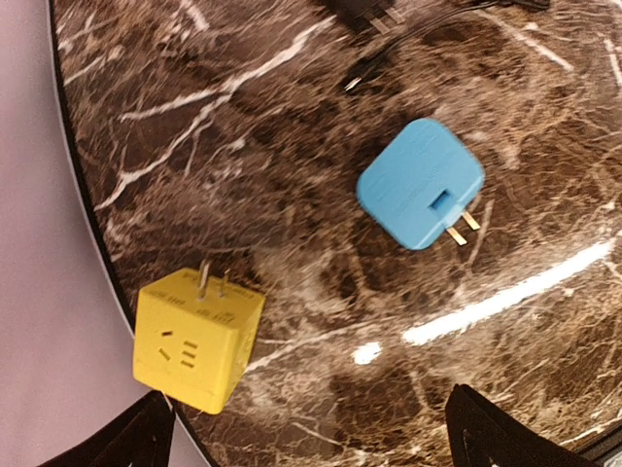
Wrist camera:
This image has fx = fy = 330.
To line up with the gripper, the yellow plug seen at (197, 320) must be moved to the right in this image.
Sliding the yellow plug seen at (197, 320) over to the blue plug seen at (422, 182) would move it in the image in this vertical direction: up.
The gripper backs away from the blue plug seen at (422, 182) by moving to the left.
